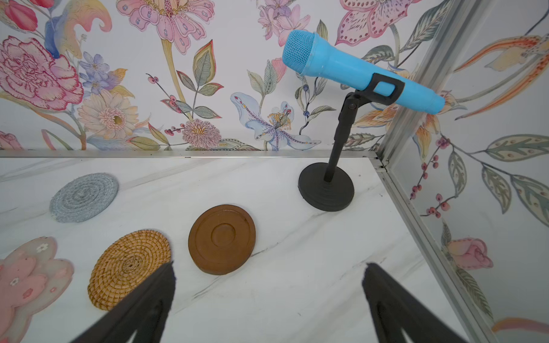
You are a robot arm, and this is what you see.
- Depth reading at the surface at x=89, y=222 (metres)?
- 0.346 meters
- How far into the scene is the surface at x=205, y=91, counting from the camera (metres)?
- 0.408 meters
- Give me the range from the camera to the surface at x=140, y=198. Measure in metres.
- 0.384 meters
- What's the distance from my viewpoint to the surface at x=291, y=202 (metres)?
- 0.400 meters
